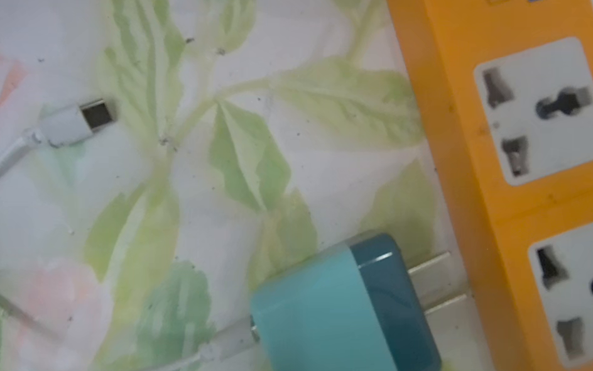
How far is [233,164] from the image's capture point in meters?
0.142

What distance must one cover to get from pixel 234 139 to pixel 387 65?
57 millimetres

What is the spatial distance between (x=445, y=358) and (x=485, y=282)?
0.100 feet

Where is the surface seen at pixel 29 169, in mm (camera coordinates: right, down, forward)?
(-83, -5, 143)

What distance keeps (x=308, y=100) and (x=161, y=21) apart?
0.054 m

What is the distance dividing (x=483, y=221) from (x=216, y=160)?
85mm

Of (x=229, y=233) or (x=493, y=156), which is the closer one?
(x=493, y=156)

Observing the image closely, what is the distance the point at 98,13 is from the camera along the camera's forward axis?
145 mm

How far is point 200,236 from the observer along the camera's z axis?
141 millimetres

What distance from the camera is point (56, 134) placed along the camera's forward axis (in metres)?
0.143

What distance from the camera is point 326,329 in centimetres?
11.5

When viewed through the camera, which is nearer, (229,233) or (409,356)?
(409,356)

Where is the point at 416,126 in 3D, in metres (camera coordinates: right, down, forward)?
(0.042, -0.019, 0.141)

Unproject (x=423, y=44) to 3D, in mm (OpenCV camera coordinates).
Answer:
(38, -39, 121)

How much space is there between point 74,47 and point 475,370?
165 millimetres

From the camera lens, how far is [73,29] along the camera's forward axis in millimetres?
145

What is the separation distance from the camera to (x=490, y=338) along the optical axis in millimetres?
131

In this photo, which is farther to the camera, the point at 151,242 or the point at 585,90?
the point at 151,242

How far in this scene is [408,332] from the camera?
0.113 meters

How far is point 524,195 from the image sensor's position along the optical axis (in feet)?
0.355

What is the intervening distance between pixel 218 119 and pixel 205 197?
2.4cm
